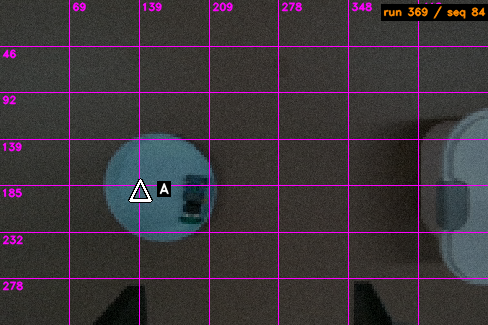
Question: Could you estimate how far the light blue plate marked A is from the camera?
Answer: The light blue plate marked A is at a depth of 60.0 cm.

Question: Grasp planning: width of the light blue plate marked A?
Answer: Edge to edge, the light blue plate marked A spans 18.6 cm.

